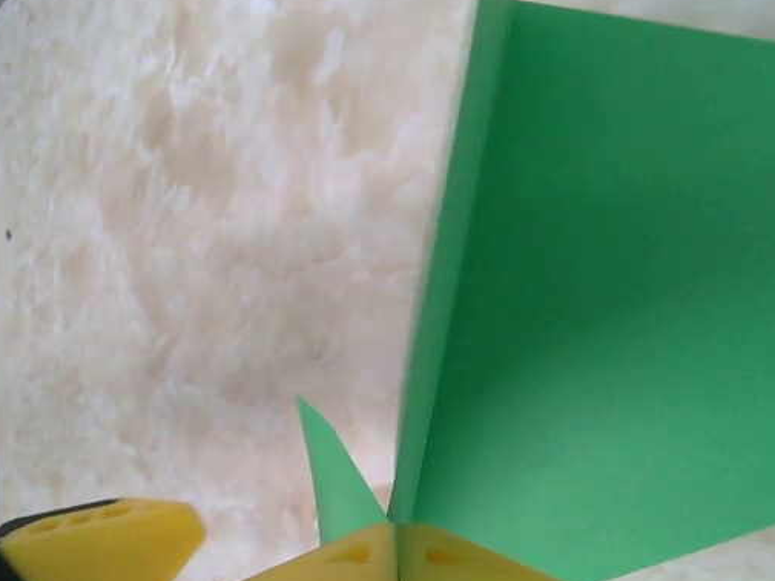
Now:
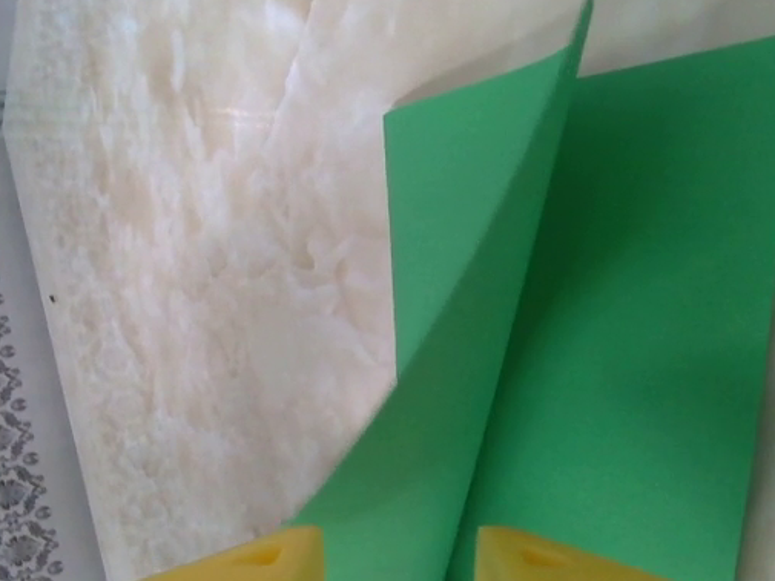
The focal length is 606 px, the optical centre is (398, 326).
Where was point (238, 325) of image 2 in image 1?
[339, 312]
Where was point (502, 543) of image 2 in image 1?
on the gripper
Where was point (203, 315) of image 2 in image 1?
[285, 294]
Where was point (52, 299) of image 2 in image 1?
[8, 235]
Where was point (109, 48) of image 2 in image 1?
[219, 15]
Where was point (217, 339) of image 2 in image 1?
[299, 320]
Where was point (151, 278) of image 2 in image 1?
[209, 245]
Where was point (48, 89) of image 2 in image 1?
[89, 24]
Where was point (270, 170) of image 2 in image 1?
[436, 185]
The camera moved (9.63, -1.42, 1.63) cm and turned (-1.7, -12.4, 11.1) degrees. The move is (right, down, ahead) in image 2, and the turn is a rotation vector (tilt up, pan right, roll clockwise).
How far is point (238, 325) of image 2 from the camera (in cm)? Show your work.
Match in image 1: (339, 312)
Lens distortion: small
Corrected for the turn = (339, 312) rotated by (1.7, 12.4, -11.1) degrees = (467, 293)
Shift in x = 467 − 238 = 229 px
Pixels from centre = 467 − 398 = 69 px
Depth = (focal length × move right − pixels from centre × move ahead) / shift = (606 × 9.63 − 69 × 1.63) / 229 = (5835.78 − 112.47) / 229 = 5723.31 / 229 = 25.0 cm
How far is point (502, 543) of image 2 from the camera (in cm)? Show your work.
Match in image 1: it moves with the camera, so can't triangulate
Estimated depth ≈ 8.2 cm
